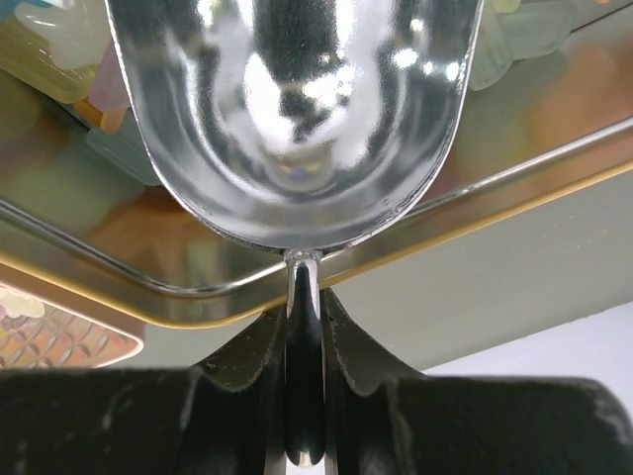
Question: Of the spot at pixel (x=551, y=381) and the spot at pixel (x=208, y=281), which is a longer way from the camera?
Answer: The spot at pixel (x=208, y=281) is more distant.

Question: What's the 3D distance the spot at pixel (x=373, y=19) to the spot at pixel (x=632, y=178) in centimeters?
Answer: 19.4 cm or so.

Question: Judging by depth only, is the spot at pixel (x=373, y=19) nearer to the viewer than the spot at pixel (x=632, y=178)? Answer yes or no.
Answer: yes

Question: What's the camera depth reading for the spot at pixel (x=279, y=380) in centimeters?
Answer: Depth: 8.6 cm.

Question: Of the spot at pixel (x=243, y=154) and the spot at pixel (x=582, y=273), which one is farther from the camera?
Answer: Probably the spot at pixel (x=582, y=273).

